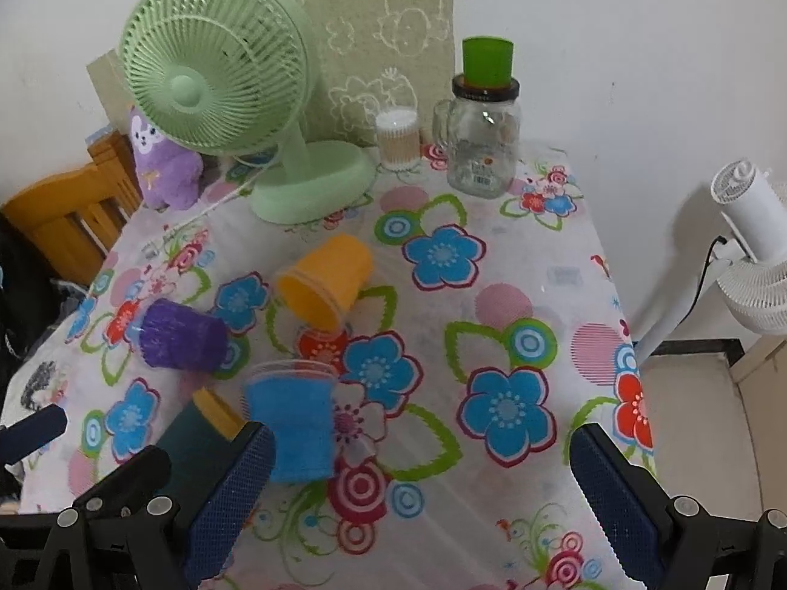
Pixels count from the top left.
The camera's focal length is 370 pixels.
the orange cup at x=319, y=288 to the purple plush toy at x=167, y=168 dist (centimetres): 38.5
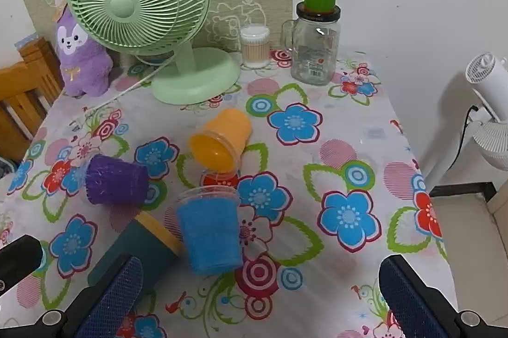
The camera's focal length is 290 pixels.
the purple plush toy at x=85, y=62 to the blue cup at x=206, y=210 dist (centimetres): 43.5
